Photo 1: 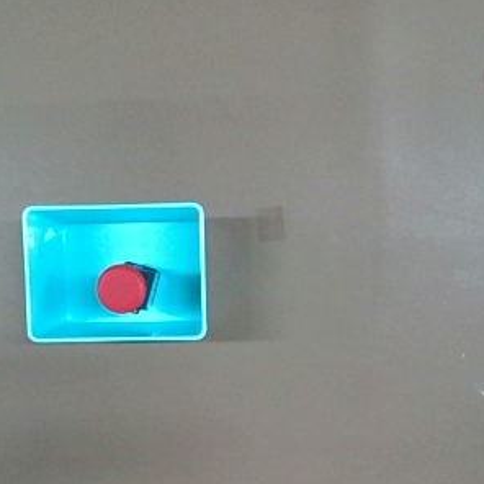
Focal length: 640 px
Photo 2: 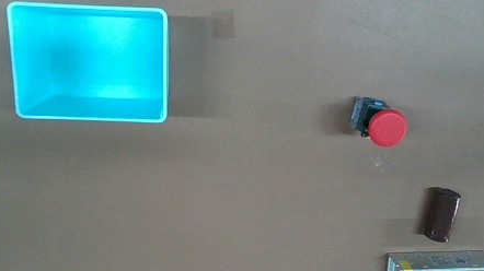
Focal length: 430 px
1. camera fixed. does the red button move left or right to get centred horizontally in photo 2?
Left
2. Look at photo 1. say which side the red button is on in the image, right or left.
Left
